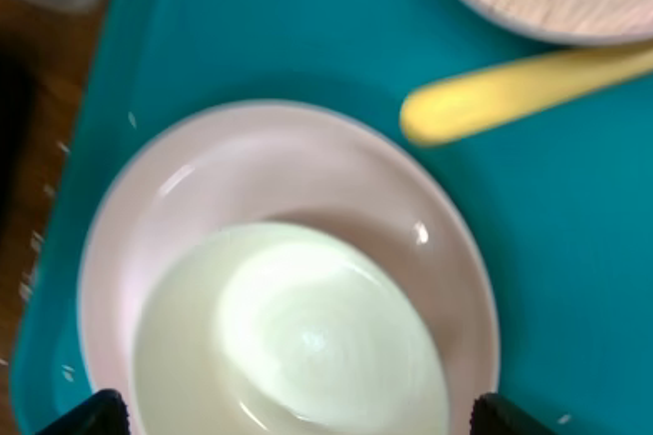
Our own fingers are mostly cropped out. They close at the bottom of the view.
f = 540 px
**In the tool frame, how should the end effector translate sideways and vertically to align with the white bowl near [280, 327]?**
Move 0.8 centimeters to the left and 7.1 centimeters down.

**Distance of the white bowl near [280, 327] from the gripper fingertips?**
14.5 centimeters from the fingertips.

